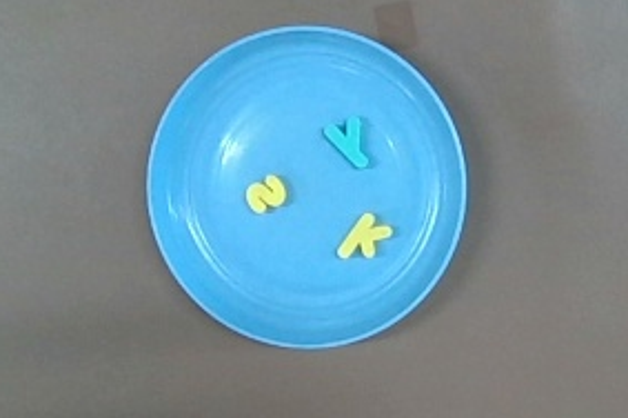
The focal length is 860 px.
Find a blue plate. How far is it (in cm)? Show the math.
Position in the image: (276, 270)
Opposite edges: (306, 27), (306, 347)
Apparent size = 347 - 27 = 320 px
True size ≈ 19.8 cm
Depth = focal length * true size / apparent size = 860 * 19.8 / 320 = 53.2 cm
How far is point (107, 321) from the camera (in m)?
0.568
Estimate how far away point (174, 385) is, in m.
0.568
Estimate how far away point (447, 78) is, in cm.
54.5
